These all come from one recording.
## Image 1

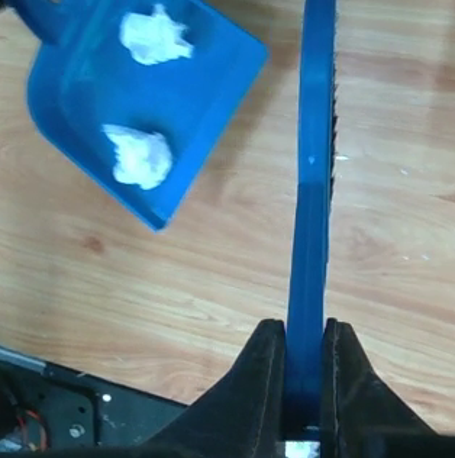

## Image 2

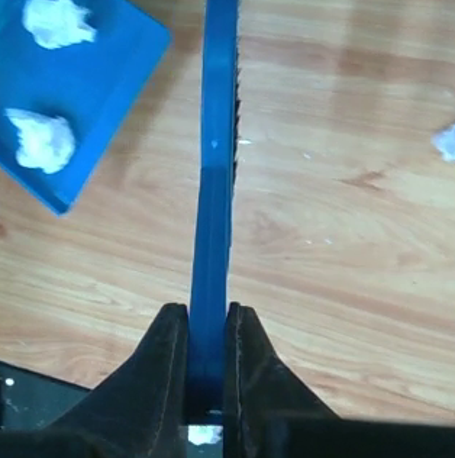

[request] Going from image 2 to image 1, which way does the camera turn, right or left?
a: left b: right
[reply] a
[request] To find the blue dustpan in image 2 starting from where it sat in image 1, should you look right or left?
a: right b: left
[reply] b
